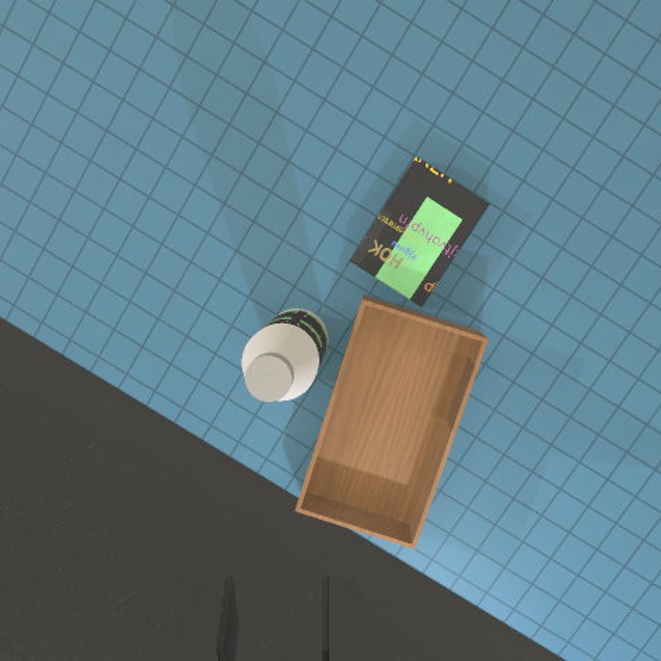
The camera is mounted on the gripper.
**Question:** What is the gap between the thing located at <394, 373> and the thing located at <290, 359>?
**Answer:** 16 mm

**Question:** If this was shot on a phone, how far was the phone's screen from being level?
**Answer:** 9°

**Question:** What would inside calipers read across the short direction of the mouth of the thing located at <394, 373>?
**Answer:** 99 mm

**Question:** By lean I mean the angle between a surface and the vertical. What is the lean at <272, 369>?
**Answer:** 90°

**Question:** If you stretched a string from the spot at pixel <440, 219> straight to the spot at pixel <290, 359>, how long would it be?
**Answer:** 193 mm

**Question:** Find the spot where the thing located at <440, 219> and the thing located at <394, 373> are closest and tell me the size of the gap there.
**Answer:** 6 mm

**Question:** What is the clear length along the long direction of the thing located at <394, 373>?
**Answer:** 181 mm

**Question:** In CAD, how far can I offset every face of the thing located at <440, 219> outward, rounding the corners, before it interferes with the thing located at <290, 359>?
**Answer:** 56 mm

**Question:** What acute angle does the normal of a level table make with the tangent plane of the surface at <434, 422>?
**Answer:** 89°

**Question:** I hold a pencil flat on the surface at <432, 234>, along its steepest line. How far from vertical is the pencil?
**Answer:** 90°

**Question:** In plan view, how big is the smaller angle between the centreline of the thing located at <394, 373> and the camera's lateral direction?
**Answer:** 73°

